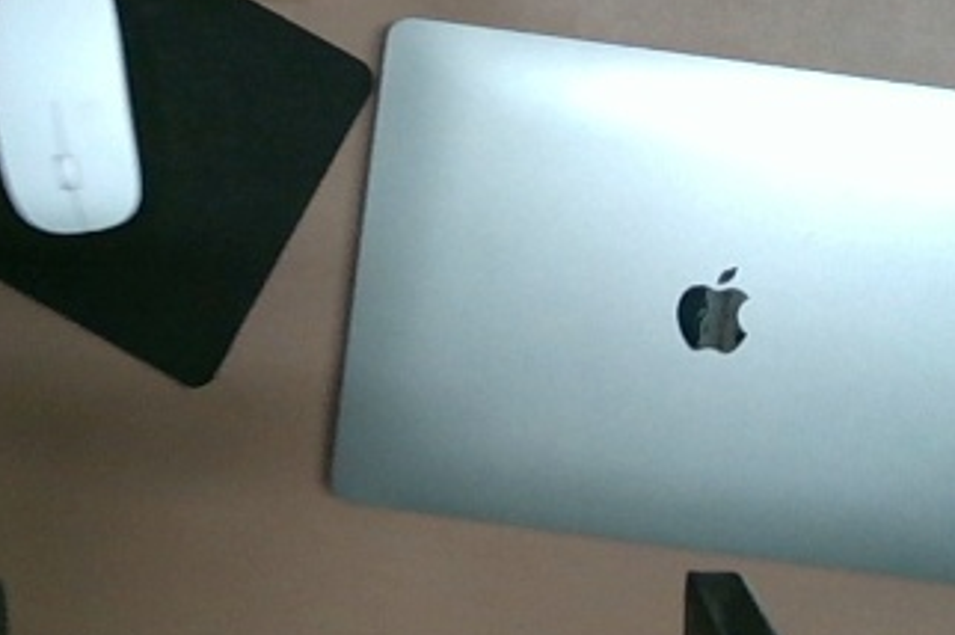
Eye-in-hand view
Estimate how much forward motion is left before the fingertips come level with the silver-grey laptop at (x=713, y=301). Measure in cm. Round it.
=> Roughly 33 cm ahead of the tips.
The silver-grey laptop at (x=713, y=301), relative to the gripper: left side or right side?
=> Right!
